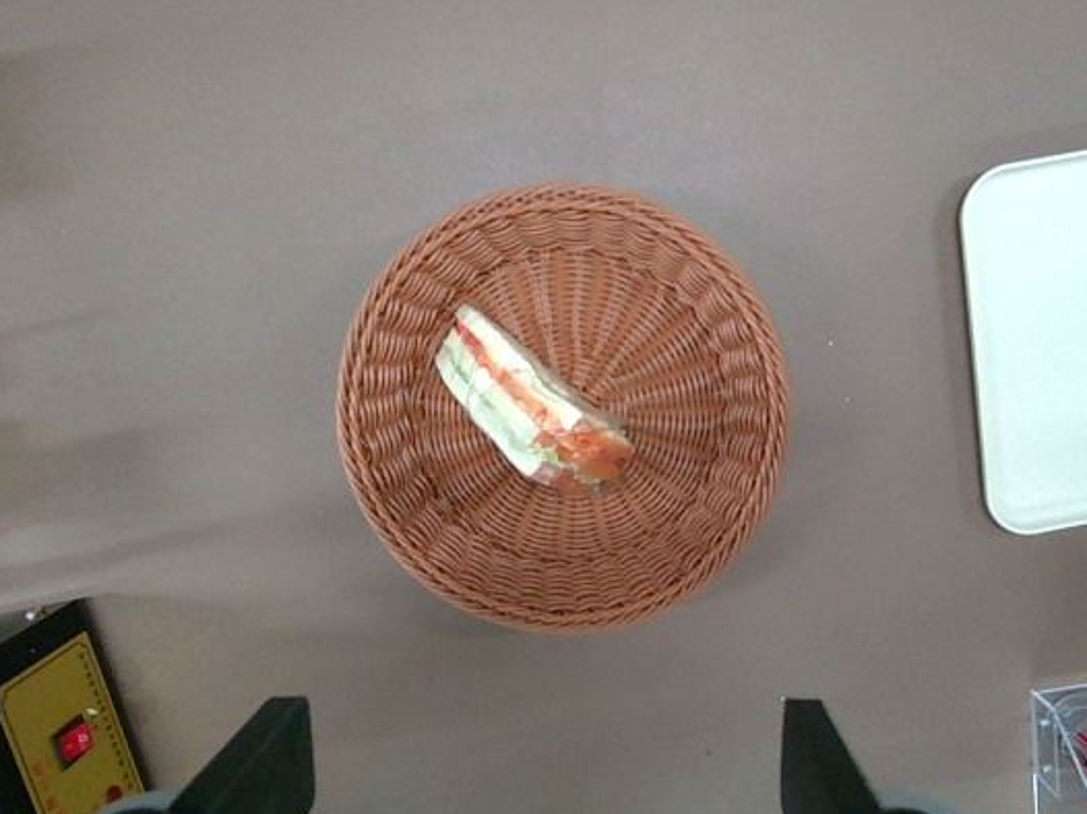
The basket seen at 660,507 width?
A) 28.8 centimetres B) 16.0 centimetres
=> A
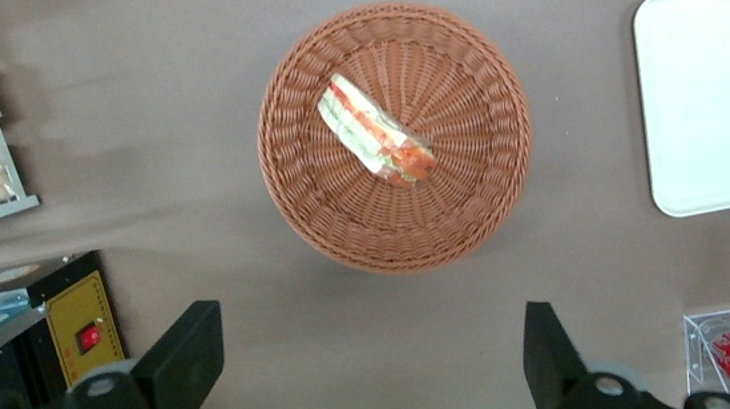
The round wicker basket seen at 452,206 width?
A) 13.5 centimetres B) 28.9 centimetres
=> B
